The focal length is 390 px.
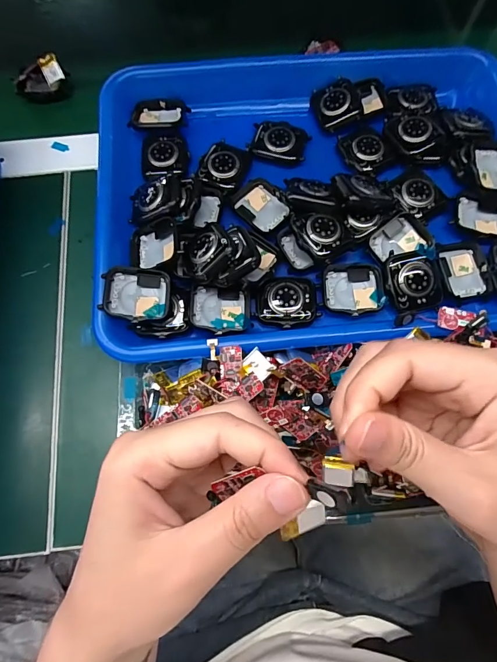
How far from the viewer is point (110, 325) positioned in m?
0.252

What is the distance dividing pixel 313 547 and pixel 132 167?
1.270 ft

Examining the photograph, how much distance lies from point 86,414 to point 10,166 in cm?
23.1

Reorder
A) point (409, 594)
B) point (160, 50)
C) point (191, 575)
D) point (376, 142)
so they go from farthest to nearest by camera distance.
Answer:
1. point (160, 50)
2. point (409, 594)
3. point (376, 142)
4. point (191, 575)

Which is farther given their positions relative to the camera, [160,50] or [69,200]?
[160,50]

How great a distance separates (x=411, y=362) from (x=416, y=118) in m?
0.250

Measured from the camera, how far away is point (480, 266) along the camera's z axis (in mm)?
282

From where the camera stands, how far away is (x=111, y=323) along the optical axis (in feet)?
0.830

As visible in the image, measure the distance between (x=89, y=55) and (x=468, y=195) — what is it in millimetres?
1408

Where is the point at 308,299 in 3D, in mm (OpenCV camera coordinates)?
(42, -22, 269)

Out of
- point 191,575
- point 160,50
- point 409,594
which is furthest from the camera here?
point 160,50

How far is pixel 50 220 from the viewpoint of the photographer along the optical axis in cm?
31.3

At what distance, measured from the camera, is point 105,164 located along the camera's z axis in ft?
0.934

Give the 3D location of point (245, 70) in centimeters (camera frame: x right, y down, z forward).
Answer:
(-0.3, -21.4, 31.7)

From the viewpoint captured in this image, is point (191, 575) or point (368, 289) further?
point (368, 289)

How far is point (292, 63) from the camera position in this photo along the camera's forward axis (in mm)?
315

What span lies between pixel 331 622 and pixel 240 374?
0.252 meters

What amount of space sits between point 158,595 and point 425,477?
4.07 inches

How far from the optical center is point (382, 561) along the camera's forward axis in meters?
0.368

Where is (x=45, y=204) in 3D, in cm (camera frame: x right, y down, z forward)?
(-16.6, -10.3, 31.6)

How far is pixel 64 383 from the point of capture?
27.7 cm

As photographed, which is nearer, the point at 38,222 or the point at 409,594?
the point at 38,222

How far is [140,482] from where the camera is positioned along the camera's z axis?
14.2cm
